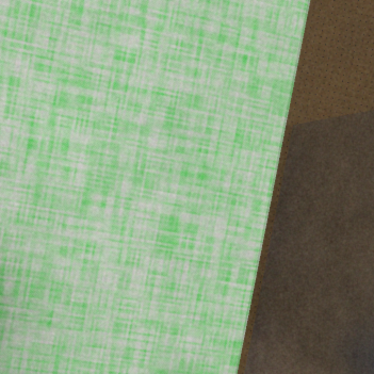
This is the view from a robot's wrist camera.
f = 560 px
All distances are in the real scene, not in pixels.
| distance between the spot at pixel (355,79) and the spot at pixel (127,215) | 37.9 inches |
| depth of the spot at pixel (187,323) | 11.2 inches |
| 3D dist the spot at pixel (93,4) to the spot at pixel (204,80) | 2.6 inches |
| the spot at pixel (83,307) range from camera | 10.8 inches |
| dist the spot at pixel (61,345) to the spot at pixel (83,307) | 0.9 inches |
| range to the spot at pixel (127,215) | 10.9 inches |
